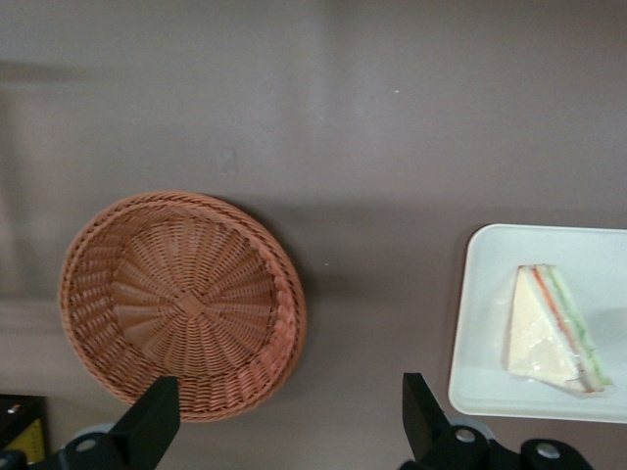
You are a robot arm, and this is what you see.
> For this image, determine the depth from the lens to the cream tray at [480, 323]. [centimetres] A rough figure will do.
Looks like 50 cm.
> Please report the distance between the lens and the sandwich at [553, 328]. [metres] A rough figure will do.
The sandwich at [553, 328] sits about 0.43 m away.
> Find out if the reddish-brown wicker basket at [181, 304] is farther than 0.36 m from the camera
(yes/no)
Yes
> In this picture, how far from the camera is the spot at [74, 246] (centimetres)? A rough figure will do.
Roughly 44 cm from the viewpoint.
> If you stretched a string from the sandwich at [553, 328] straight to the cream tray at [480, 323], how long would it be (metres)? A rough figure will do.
~0.09 m
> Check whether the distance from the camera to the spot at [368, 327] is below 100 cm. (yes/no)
Yes
